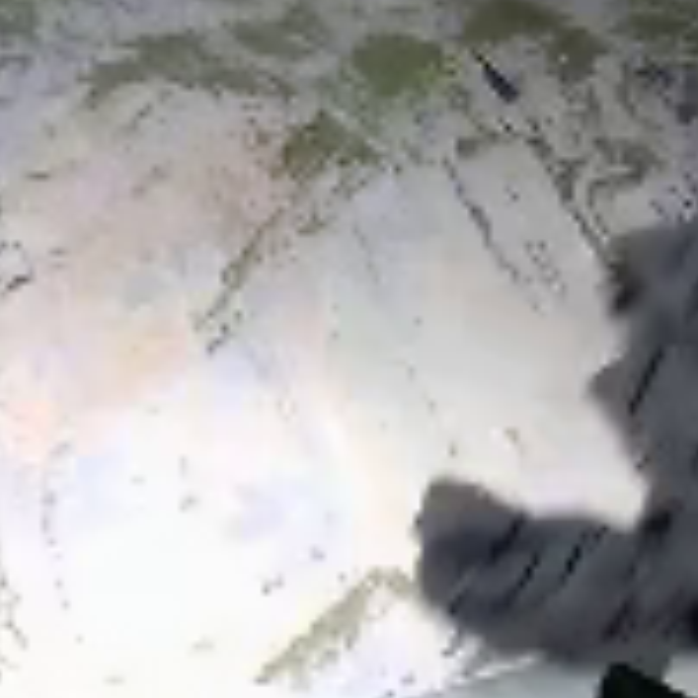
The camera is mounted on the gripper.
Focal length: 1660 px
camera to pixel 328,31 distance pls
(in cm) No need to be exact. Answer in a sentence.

That's 77 cm.

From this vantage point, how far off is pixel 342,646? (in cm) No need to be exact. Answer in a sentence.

Its depth is about 59 cm.

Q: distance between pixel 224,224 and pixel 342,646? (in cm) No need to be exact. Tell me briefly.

Estimated: 19 cm.

